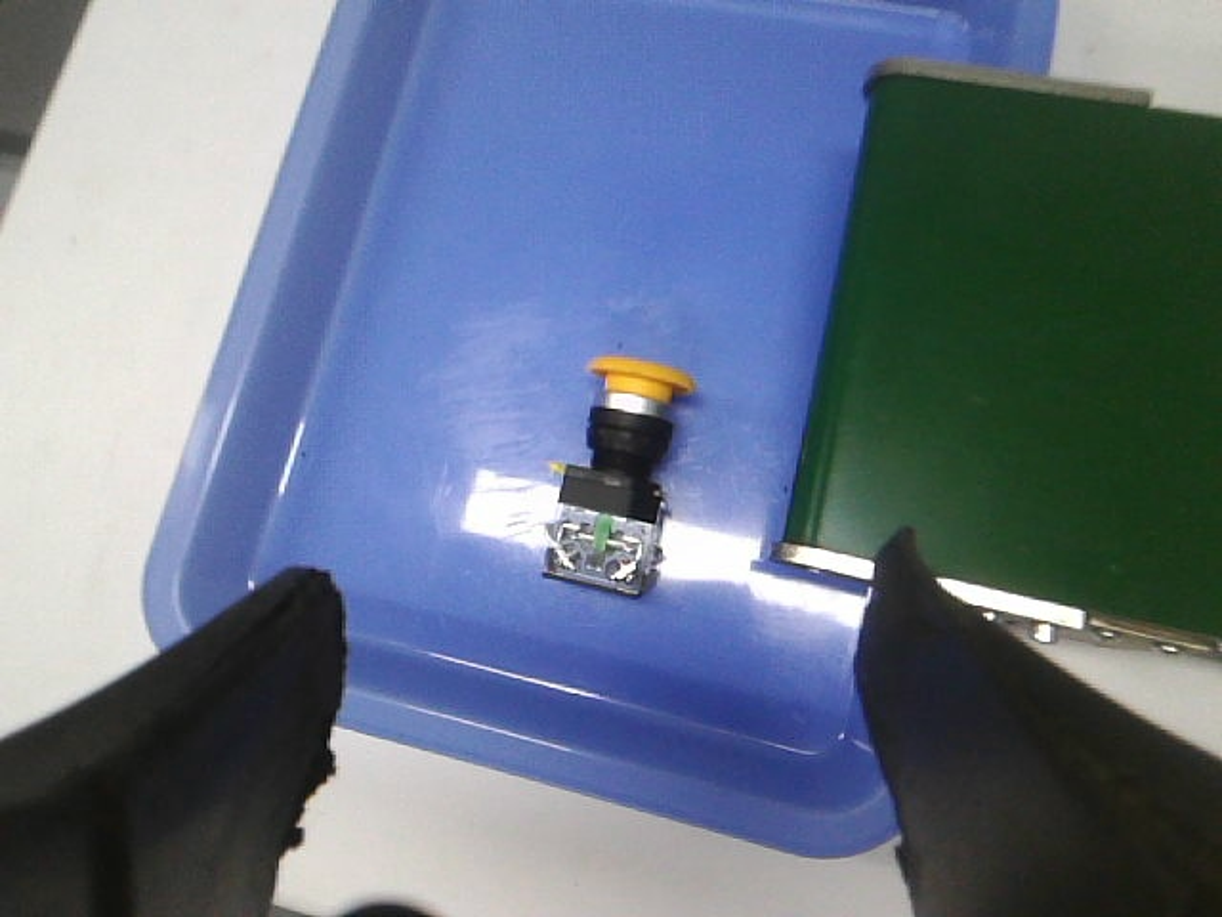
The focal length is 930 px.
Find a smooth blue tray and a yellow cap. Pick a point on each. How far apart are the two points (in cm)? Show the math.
Smooth blue tray: pixel (541, 186), depth: about 36.6 cm
Yellow cap: pixel (634, 377), depth: about 31.2 cm
Gap in the image plane: about 8.5 cm
Depth gap = 36.6 - 31.2 = 5.4 cm
Total distance = sqrt(gap in the image plane^2 + depth gap^2) = sqrt(8.5^2 + 5.4^2) = 10.1 cm
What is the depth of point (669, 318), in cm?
34.7
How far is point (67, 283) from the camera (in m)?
0.384
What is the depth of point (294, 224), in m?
0.348
